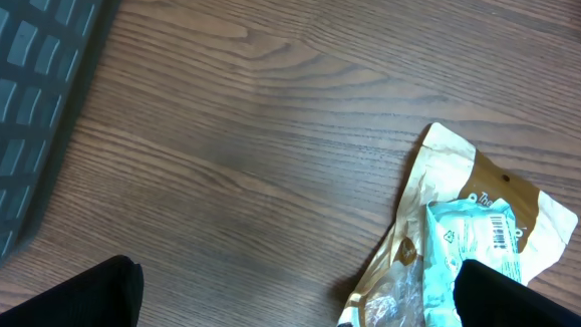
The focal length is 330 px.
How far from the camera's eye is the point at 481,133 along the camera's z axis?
285 mm

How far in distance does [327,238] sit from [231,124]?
0.433ft

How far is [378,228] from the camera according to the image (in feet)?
0.94

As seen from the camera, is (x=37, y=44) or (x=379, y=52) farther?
(x=379, y=52)

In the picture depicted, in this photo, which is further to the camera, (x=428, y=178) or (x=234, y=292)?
(x=234, y=292)

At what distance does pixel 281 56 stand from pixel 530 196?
0.809ft

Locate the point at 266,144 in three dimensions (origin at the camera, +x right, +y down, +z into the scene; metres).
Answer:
(-0.021, -0.017, 0.290)

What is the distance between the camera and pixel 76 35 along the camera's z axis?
23.9 centimetres

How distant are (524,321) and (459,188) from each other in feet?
0.69

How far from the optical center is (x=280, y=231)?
290 mm

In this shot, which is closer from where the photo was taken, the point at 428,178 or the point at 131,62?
the point at 428,178

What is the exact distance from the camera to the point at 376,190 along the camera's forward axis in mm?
288

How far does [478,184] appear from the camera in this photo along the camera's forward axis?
261mm

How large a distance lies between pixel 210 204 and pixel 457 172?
0.691 feet

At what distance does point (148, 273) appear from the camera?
0.962 feet

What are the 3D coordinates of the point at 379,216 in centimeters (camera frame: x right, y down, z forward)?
(7.9, 4.7, 28.8)

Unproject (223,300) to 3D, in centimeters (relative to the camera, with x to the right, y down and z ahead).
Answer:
(-6.0, 12.2, 29.2)

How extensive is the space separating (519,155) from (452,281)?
5.31 inches

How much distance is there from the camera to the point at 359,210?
288 mm

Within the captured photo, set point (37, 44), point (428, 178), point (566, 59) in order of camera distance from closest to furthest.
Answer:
1. point (37, 44)
2. point (428, 178)
3. point (566, 59)

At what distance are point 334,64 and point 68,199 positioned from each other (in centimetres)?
26.9

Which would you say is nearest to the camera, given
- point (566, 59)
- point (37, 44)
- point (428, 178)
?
point (37, 44)

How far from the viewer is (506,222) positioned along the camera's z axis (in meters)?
0.25
